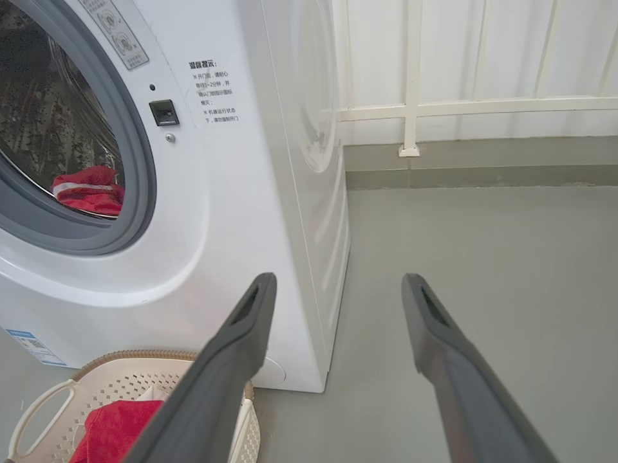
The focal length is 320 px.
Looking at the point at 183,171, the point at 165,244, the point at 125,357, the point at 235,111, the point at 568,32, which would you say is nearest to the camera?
the point at 235,111

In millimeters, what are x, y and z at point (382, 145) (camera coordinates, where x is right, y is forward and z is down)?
(295, 1281, -346)

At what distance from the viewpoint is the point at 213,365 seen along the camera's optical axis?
6.7 cm

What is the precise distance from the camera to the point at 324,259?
1.655 ft

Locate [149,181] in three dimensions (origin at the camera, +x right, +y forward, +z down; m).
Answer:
(-0.168, 0.346, -0.052)

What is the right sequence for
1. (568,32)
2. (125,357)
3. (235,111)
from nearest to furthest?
1. (235,111)
2. (125,357)
3. (568,32)

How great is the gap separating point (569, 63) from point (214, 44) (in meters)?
1.262

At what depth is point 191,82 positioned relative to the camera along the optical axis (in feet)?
0.851

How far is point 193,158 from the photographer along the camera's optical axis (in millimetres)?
313

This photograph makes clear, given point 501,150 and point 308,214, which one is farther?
point 501,150

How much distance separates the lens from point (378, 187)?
3.703 feet

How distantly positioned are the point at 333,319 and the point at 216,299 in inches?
9.74

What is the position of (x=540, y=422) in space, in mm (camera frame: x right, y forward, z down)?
(346, 416, 286)

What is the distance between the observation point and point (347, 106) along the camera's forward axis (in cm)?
117.4

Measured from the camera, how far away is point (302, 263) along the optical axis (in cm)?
38.0

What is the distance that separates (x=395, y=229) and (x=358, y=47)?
2.091 feet

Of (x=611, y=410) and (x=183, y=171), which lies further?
(x=611, y=410)

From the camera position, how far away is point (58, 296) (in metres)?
0.471

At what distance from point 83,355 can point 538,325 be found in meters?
0.852

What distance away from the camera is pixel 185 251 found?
15.01 inches

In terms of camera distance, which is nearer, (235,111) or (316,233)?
(235,111)

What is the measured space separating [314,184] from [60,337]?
0.514m

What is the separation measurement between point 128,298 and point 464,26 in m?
1.186
